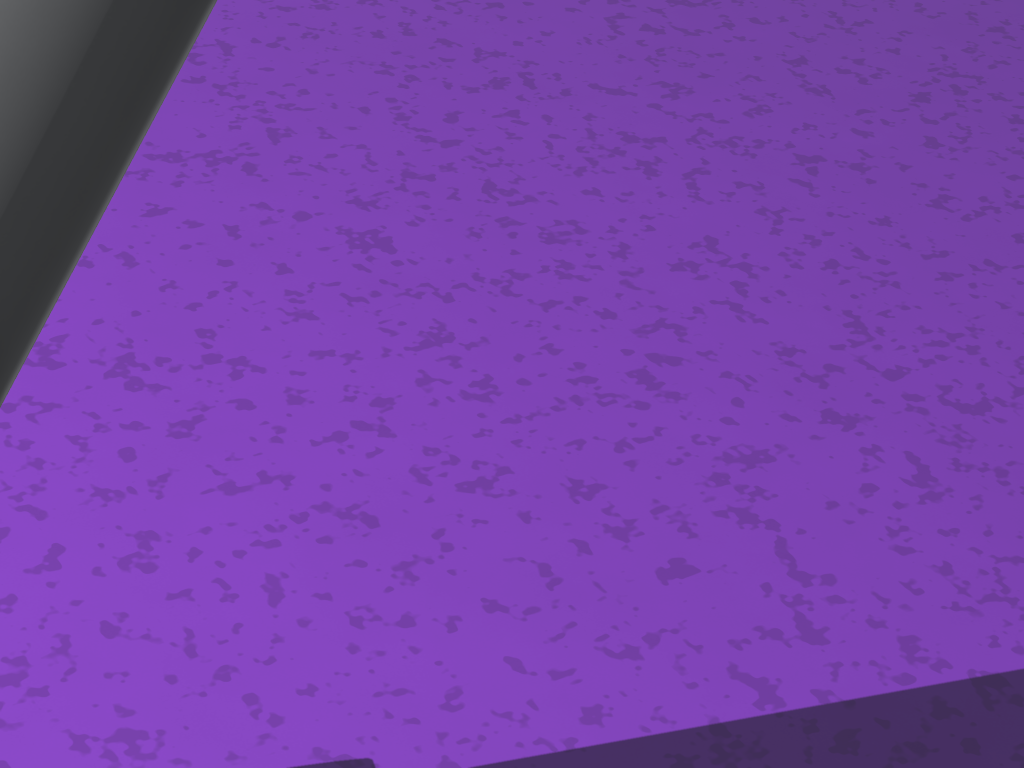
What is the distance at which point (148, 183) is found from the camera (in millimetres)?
946

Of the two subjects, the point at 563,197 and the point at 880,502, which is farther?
the point at 563,197

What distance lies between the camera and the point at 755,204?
3.208ft

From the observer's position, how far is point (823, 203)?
0.984 m

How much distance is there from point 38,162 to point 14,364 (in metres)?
0.052

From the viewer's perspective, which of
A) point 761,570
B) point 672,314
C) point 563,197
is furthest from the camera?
point 563,197

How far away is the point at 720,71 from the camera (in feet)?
3.579

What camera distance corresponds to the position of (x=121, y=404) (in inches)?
31.73

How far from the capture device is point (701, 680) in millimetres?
706

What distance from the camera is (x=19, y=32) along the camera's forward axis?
0.443 metres

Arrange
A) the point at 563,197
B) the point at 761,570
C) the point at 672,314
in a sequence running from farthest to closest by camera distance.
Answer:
1. the point at 563,197
2. the point at 672,314
3. the point at 761,570

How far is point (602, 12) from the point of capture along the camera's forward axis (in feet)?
3.735

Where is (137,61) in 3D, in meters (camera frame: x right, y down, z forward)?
(-0.072, -0.062, 0.451)

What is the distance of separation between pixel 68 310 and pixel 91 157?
404 mm

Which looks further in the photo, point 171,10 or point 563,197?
point 563,197

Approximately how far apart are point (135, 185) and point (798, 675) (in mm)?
373

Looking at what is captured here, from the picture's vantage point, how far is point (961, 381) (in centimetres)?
87.0

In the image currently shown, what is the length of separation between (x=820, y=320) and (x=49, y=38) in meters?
0.502

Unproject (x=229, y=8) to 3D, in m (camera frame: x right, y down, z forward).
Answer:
(-0.133, -0.177, 1.102)

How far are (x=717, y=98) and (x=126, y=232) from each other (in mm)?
298

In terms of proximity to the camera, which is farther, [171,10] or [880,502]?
[880,502]

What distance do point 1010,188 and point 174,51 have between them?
622 millimetres

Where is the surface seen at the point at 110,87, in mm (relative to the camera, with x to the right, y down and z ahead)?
(-78, -57, 452)
